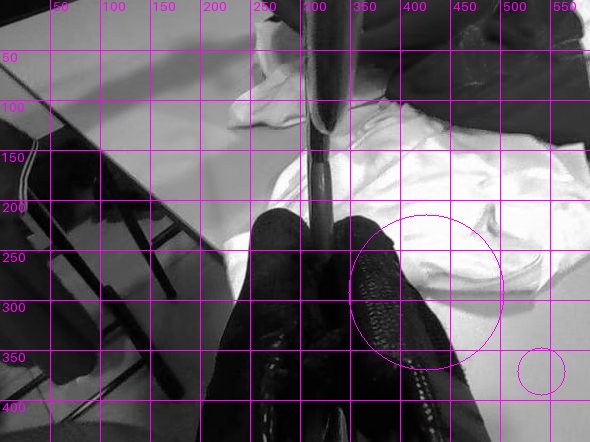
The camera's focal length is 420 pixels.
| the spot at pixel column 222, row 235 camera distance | 27.3cm |
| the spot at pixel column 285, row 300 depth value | 6.3cm |
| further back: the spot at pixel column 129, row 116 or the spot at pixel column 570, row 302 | the spot at pixel column 129, row 116 |
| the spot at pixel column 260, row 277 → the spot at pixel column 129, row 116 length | 37.6cm |
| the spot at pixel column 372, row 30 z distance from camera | 27.0cm |
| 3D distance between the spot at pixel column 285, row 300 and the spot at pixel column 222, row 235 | 21.5cm |
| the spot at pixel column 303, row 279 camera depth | 7.1cm |
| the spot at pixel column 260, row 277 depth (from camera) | 7.0cm |
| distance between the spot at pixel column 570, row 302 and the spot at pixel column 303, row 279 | 19.3cm |
